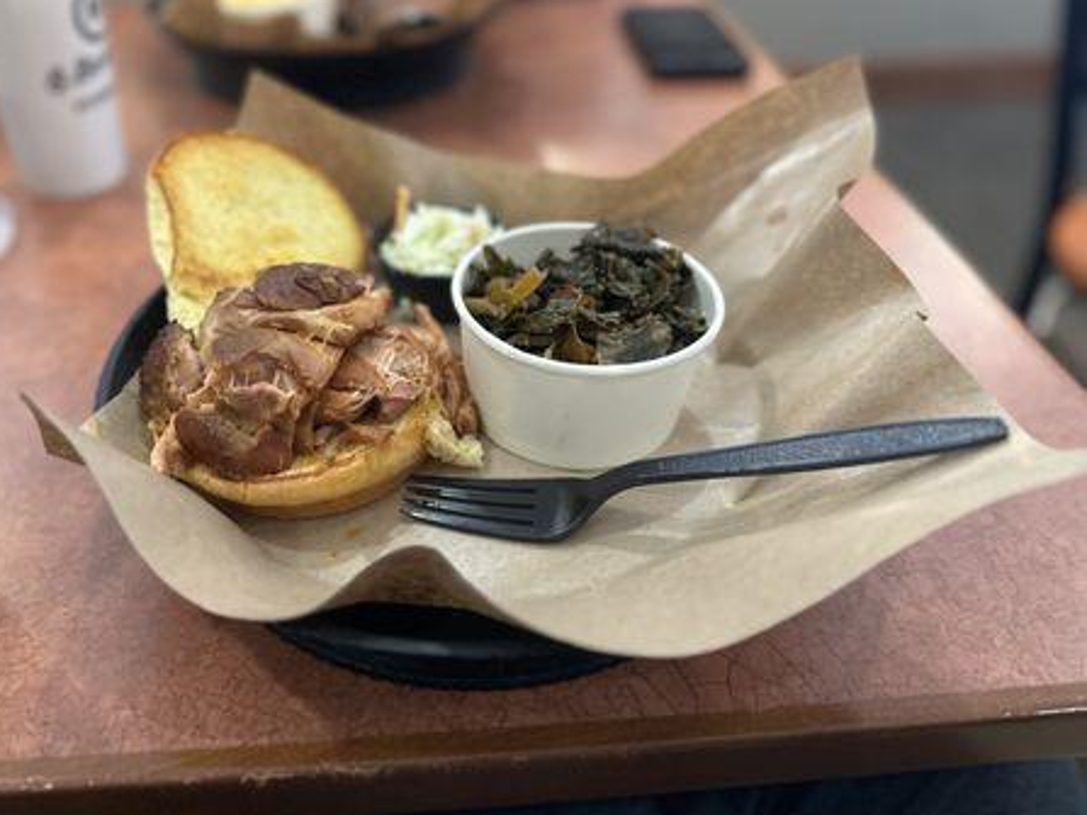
the black bowl @ (344, 71) vs the black plastic fork @ (755, 458) closest: black plastic fork
the spot at (494, 383) compared to the spot at (142, 662), nearer: spot at (142, 662)
the white ramekin @ (577, 390) distance from lens (m): 0.446
d(the white ramekin @ (577, 390), the black plastic fork @ (755, 458)) (m): 0.066
distance camera to the sesame-free bun @ (317, 473) (m): 0.423
